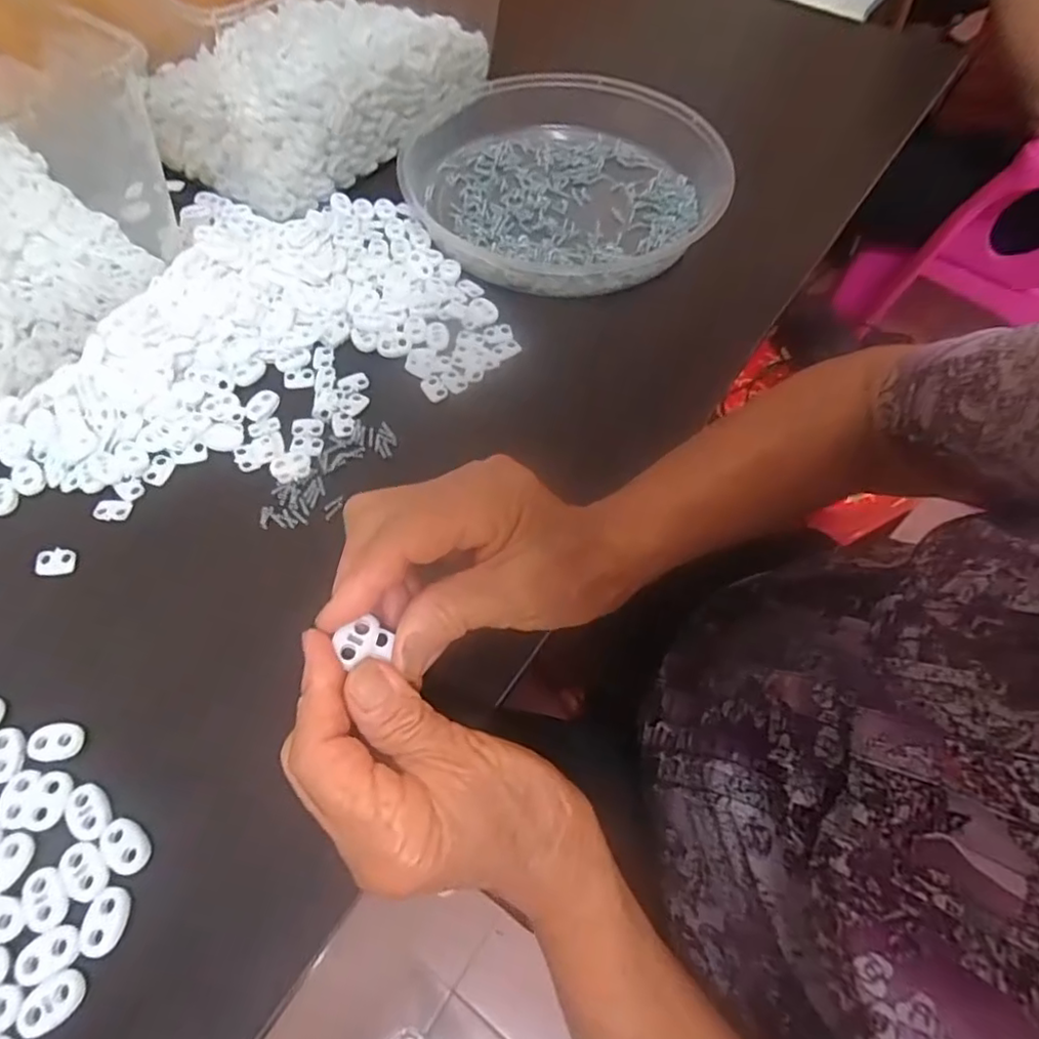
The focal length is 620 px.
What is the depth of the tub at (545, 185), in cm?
46.1
